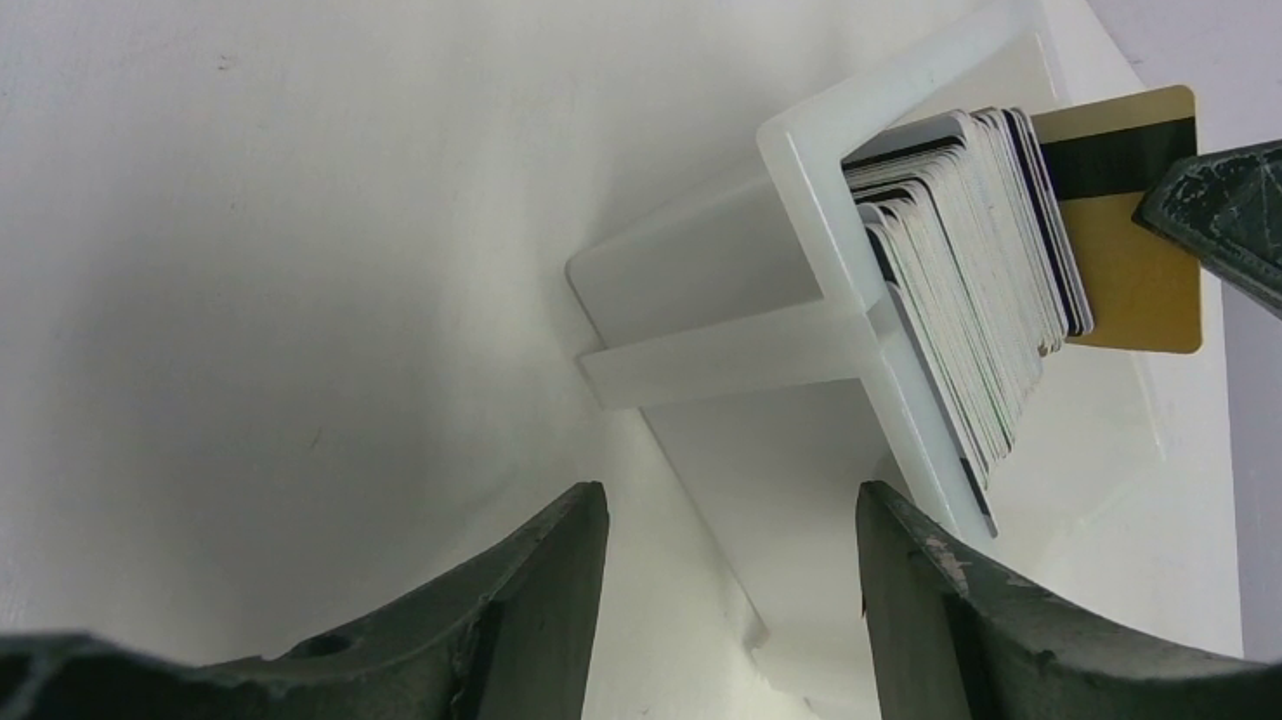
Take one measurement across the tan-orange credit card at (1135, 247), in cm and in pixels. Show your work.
Physical size: about 5.5 cm
Opposite edges: (1112, 100), (1153, 352)
Apparent size = sqrt((1153 - 1112)^2 + (352 - 100)^2) = 255 px
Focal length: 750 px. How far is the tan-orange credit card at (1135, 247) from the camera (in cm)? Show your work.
Distance = focal length * physical size / apparent size = 750 * 5.5 / 255 = 16.2 cm
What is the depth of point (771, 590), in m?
0.189
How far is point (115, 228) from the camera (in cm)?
11.3
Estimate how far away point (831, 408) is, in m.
0.139
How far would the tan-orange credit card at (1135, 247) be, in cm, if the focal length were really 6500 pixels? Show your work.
Distance = focal length * physical size / apparent size = 6500 * 5.5 / 255 = 140.2 cm
